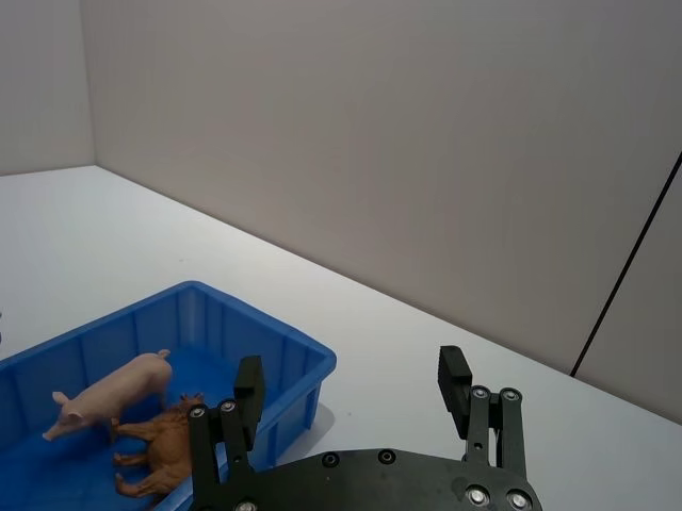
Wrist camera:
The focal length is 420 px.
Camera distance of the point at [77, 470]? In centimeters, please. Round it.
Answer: Somewhere near 30 cm.
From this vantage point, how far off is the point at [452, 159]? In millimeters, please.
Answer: The camera is 492 mm from the point at [452, 159].
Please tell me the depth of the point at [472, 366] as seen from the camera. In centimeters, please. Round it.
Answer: It's roughly 47 cm from the lens.
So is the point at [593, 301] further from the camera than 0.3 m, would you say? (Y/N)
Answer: Y.
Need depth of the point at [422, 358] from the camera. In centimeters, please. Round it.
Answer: That's 48 cm.
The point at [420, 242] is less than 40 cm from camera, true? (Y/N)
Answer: N.
